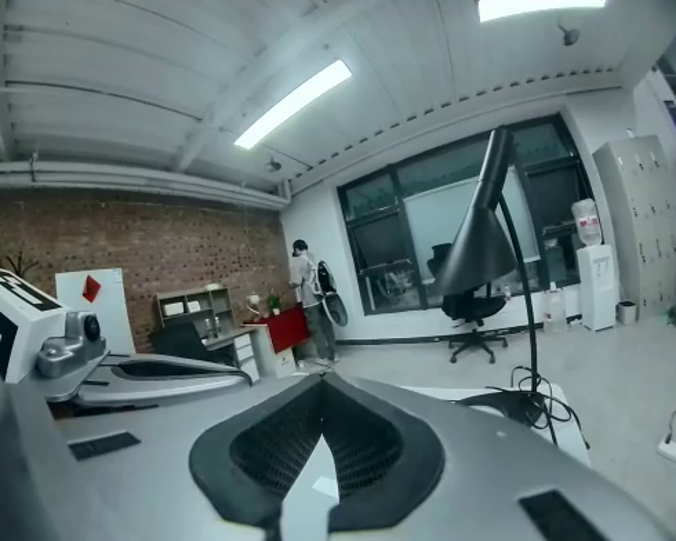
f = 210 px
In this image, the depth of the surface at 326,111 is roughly 1.97 metres.
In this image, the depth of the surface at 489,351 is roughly 1.72 metres.
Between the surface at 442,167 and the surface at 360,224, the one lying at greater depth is the surface at 360,224.
